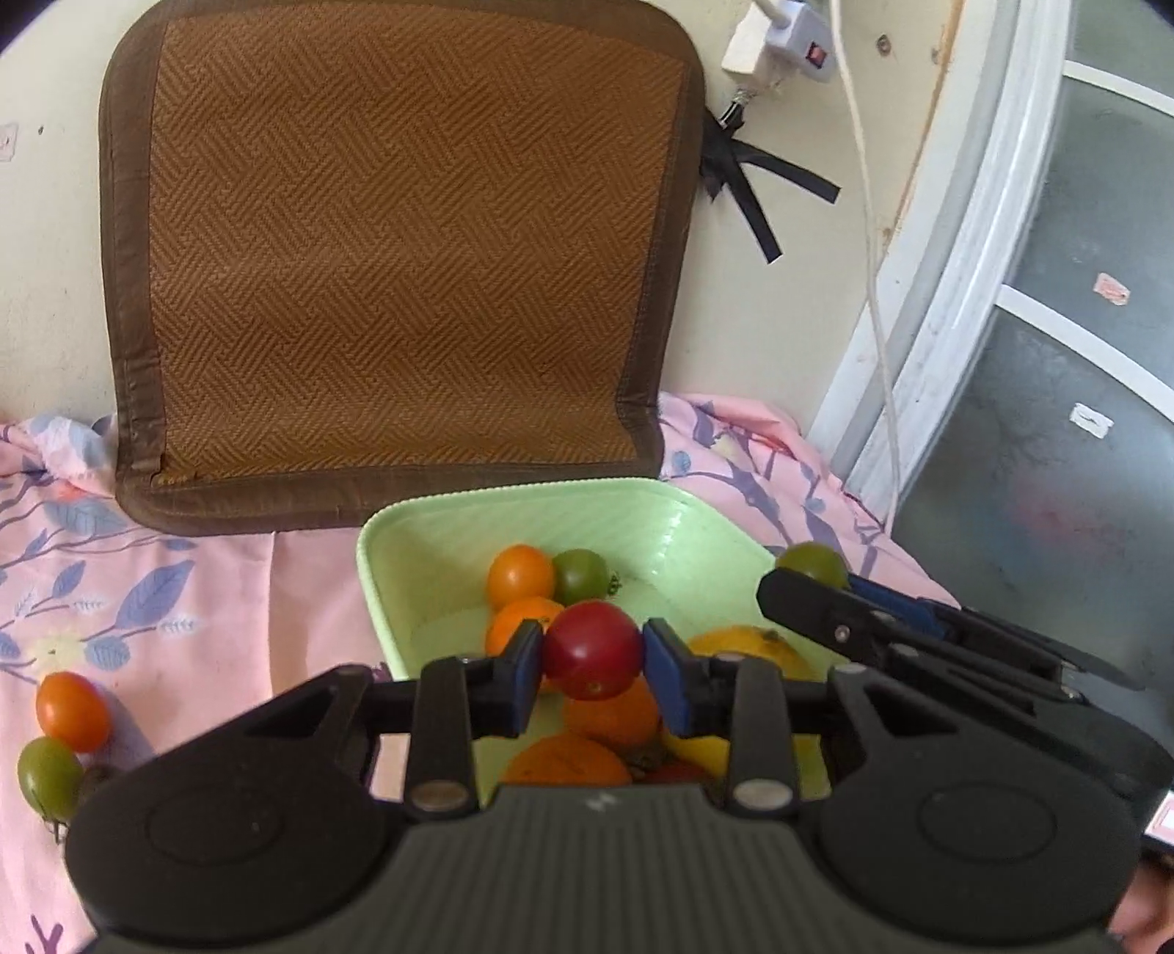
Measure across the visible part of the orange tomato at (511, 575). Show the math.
Physical size ≈ 2.9 cm
Edges: (487, 581), (553, 567)
Size in the image = √((553 − 487)² + (581 − 567)²) = 67 px
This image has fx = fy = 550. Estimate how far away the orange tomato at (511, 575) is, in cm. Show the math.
Distance from the camera = focal length × physical size ÷ size in the image = 550 × 2.9 ÷ 67 = 23.8 cm
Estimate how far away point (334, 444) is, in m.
0.308
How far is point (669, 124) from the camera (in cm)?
29.4
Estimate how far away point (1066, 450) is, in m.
0.346
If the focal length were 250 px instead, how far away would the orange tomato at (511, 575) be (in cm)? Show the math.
Distance from the camera = focal length × physical size ÷ size in the image = 250 × 2.9 ÷ 67 = 10.8 cm
